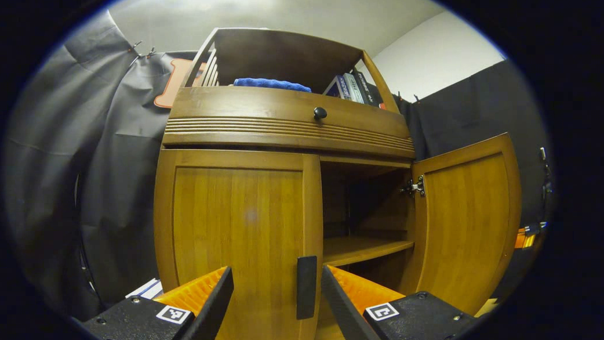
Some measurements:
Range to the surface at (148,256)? 368 mm, roughly.
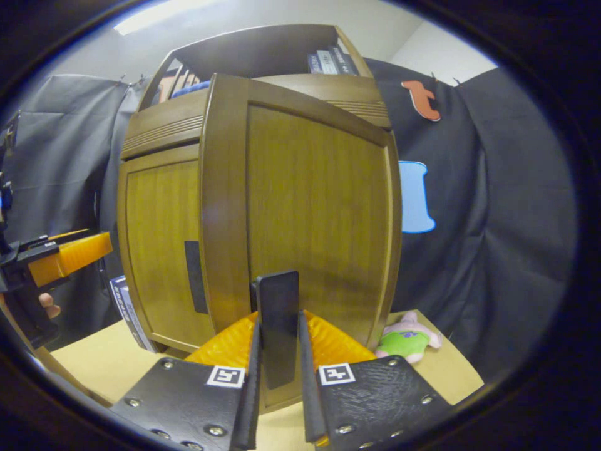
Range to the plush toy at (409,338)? 382 mm, roughly.
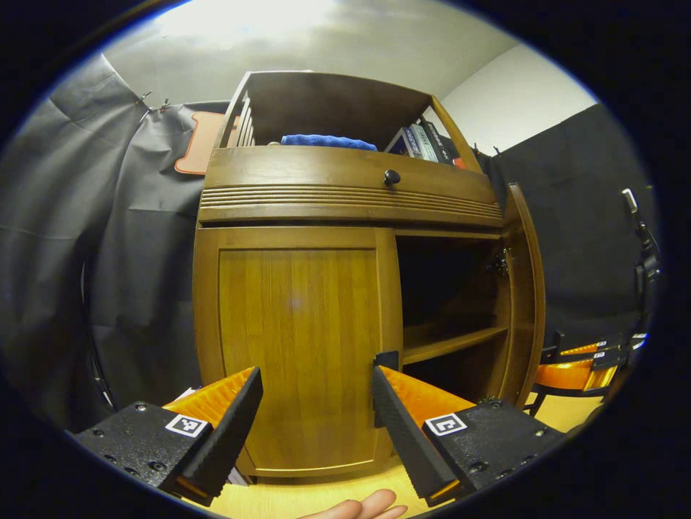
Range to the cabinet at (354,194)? 187 mm, roughly.
